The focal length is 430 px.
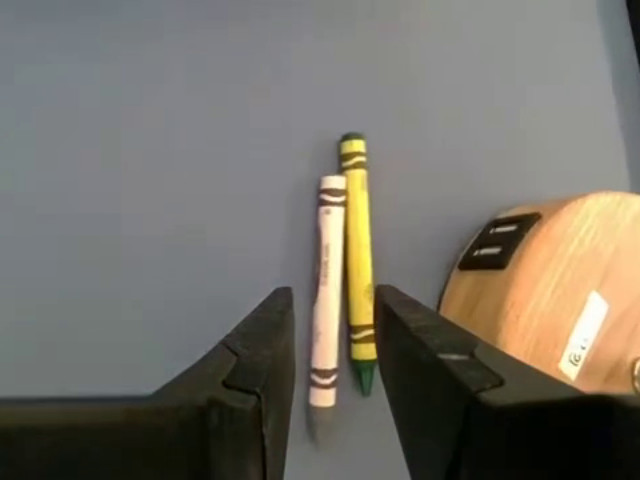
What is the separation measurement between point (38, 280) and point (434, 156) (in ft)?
0.481

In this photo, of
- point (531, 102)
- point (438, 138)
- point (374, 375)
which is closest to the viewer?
point (374, 375)

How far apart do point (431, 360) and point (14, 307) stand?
10.8 cm

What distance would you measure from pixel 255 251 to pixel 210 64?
0.064 meters

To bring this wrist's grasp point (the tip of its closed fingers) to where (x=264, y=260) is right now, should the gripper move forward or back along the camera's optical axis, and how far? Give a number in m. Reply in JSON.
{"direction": "forward", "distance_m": 0.033}

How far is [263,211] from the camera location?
0.475 ft

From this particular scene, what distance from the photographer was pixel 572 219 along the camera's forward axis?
0.531 feet

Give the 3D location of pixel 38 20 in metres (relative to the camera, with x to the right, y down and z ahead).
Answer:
(-0.083, -0.065, 0.121)

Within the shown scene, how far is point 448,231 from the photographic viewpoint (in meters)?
0.177

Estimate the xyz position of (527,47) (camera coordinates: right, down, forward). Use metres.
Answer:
(0.097, -0.091, 0.210)

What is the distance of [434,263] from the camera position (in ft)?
0.565

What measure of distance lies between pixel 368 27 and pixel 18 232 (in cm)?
14.4

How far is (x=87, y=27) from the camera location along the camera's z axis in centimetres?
12.7

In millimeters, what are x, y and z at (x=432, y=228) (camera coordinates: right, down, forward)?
(44, -4, 174)

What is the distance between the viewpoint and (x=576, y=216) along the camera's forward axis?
0.535 ft

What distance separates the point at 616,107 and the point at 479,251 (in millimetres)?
135

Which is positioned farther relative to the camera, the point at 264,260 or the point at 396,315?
the point at 264,260

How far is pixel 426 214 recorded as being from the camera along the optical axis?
17.3 cm

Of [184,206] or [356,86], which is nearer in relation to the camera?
[184,206]

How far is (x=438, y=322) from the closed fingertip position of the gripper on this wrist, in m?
0.032

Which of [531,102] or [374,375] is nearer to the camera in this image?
[374,375]

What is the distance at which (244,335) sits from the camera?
3.04 inches

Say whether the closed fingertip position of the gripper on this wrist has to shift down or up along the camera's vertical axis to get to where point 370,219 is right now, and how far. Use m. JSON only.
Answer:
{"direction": "up", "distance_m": 0.026}

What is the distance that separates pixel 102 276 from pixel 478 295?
0.123 m

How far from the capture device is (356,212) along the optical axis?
0.152m

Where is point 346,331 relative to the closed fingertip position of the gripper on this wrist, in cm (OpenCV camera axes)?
(0.5, 1.3, 4.2)

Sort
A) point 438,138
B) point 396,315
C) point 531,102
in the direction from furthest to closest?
point 531,102 > point 438,138 > point 396,315
